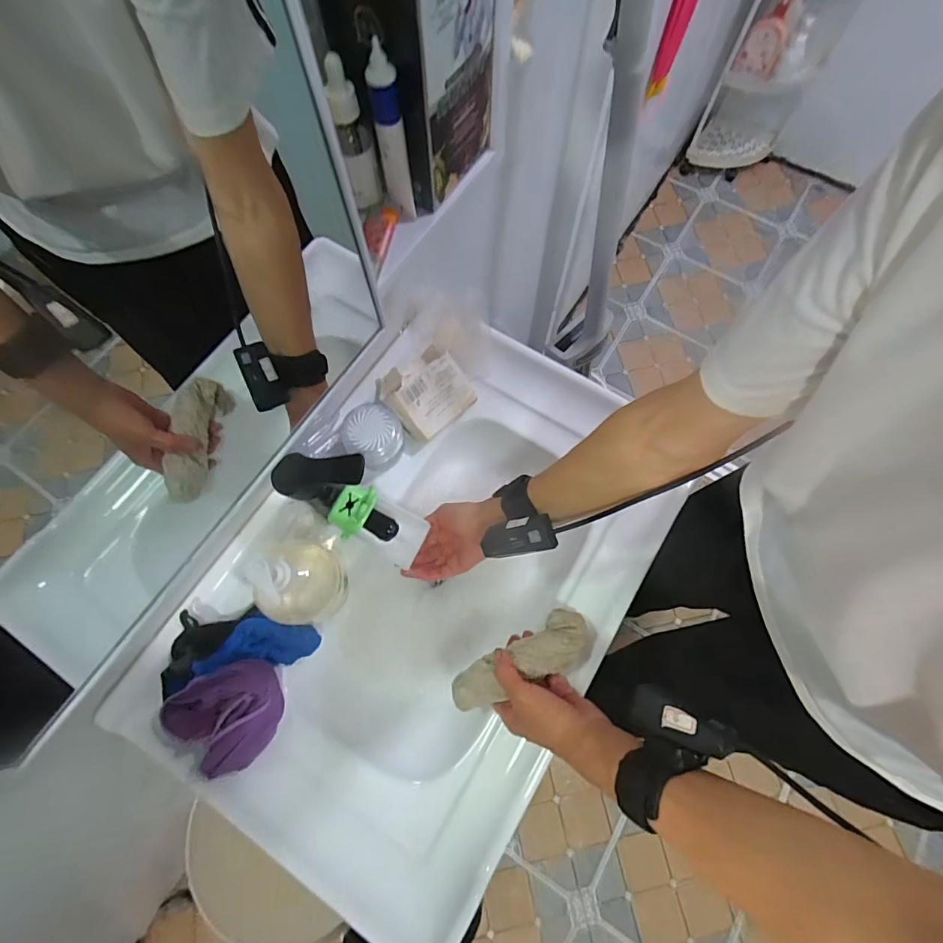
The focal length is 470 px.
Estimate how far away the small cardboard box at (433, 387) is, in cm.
57.9
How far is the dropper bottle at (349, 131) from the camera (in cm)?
32.8
